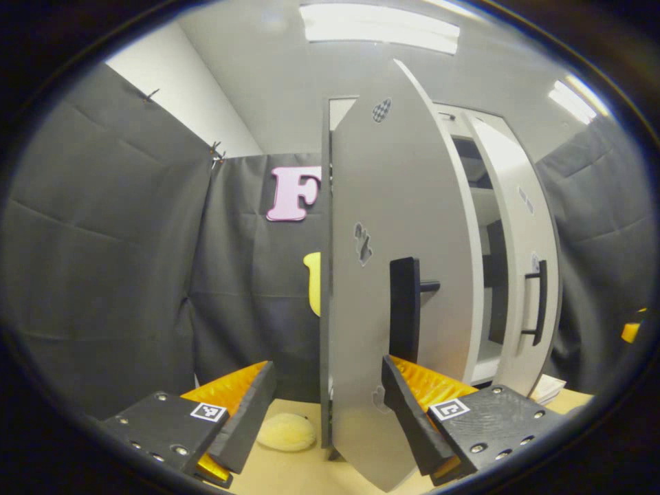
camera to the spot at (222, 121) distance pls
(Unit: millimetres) 1659 mm
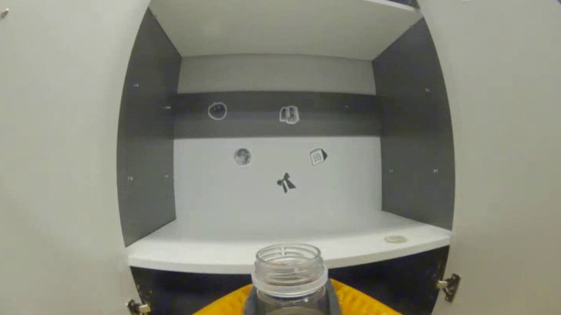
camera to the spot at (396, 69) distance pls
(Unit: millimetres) 490 mm
